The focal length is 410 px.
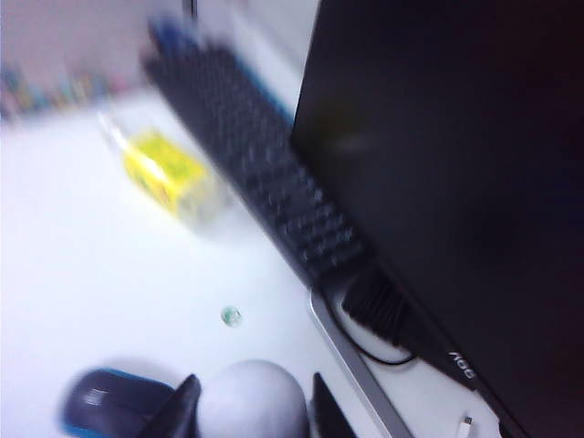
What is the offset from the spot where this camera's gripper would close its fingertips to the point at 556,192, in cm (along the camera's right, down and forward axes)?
(14.6, -5.1, 12.5)

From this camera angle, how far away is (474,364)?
1.044ft

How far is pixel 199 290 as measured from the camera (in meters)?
0.429

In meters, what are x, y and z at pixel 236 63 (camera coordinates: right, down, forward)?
(-0.092, -0.235, 0.633)

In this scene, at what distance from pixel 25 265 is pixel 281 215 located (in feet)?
0.866

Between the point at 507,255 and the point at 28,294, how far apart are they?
16.39 inches

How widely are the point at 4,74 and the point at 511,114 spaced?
0.712 meters

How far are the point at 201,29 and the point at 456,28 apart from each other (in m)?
0.617

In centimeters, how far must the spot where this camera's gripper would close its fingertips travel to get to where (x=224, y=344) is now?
32.1

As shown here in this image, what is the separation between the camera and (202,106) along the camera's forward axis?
0.561 metres

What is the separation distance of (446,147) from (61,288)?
0.373m

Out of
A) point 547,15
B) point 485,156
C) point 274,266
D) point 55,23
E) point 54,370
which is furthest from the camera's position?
point 55,23

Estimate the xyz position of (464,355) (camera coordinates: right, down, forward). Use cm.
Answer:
(13.0, 10.8, 32.6)

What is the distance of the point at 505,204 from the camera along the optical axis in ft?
0.816

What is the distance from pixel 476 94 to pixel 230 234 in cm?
31.0

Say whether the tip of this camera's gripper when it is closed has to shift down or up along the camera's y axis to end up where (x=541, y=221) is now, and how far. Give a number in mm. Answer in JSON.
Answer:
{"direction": "up", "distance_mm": 35}

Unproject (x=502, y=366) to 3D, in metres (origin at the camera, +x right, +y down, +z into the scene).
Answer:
(0.145, 0.105, 0.295)

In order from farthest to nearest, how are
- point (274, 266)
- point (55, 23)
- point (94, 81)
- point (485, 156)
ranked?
point (55, 23) > point (94, 81) > point (274, 266) > point (485, 156)

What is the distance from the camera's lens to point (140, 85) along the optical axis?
0.607 meters

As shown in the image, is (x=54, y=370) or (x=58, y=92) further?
(x=58, y=92)

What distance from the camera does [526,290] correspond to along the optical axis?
0.840ft

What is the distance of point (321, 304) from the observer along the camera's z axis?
16.96 inches

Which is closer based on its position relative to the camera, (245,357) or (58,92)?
(245,357)

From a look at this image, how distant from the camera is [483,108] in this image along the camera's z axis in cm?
24.0

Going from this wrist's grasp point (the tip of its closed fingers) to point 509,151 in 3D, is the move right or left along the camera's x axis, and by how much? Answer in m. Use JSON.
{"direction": "right", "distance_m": 0.129}

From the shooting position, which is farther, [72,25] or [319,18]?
[72,25]

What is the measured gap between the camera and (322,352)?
0.410m
